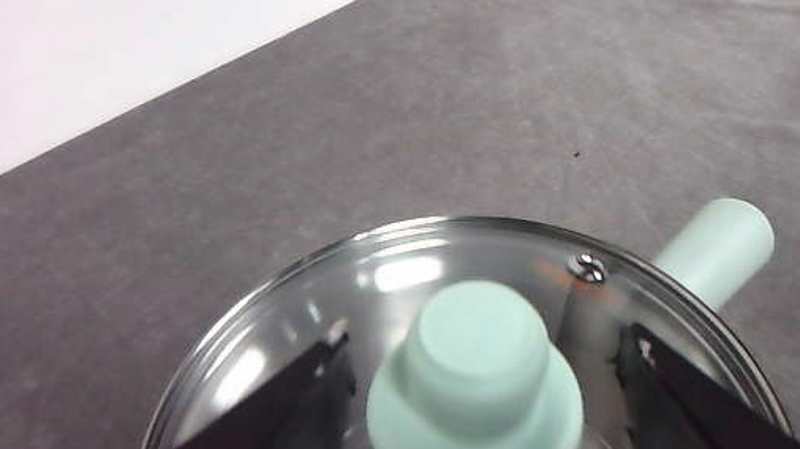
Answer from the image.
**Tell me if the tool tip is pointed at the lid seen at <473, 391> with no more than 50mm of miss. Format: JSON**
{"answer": true}

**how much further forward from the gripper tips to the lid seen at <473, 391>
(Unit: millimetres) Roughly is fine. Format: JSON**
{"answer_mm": 19}

